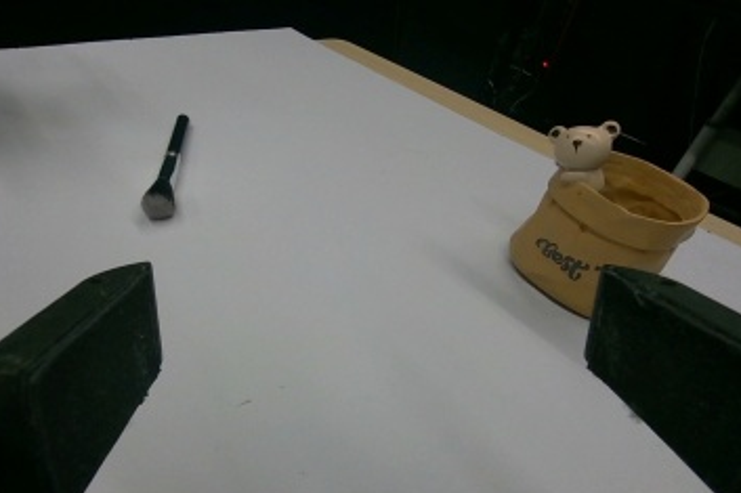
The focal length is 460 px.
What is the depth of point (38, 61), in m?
0.49
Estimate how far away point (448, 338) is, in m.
0.25
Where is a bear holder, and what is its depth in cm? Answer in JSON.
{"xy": [620, 212], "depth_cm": 23.3}
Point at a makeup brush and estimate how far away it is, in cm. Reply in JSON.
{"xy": [158, 202], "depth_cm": 29.8}
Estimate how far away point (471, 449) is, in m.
0.20
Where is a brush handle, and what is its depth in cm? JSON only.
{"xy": [171, 158], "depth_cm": 34.7}
